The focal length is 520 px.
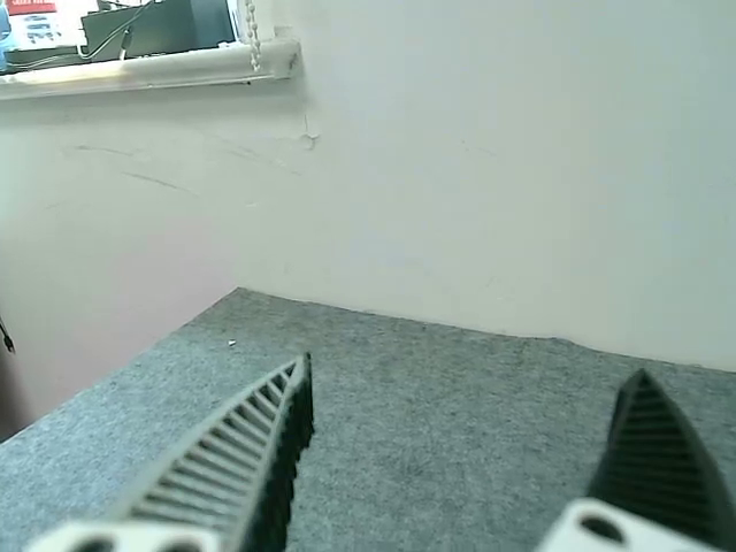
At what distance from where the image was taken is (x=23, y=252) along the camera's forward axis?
2.770 ft

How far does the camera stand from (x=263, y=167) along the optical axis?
56.3 centimetres

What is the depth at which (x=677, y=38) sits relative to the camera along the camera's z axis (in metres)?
0.361

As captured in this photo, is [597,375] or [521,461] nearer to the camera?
[521,461]

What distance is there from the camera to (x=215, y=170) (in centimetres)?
59.5

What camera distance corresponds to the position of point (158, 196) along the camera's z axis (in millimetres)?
652

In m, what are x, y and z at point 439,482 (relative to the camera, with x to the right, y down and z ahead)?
(0.049, 0.136, 0.343)

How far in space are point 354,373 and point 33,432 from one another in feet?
0.881

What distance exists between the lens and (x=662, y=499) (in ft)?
0.266

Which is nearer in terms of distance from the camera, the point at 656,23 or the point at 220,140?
the point at 656,23

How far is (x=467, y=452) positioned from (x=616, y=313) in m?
0.192

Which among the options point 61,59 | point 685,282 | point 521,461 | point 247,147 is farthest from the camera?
point 61,59

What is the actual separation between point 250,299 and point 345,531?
353mm

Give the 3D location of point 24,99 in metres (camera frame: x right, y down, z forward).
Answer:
(-0.459, -0.239, 0.699)

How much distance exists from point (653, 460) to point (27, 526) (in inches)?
15.45

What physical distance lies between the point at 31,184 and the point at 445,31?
0.652 metres

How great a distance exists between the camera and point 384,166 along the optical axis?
49.8 cm

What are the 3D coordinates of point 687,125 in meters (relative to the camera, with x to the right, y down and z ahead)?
(0.234, -0.110, 0.379)

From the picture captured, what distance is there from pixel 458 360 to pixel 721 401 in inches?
7.91

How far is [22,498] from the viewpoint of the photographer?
361 millimetres

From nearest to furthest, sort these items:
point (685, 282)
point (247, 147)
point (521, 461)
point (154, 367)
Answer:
point (521, 461), point (685, 282), point (154, 367), point (247, 147)

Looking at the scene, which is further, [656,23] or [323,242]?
[323,242]

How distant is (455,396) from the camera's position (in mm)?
422
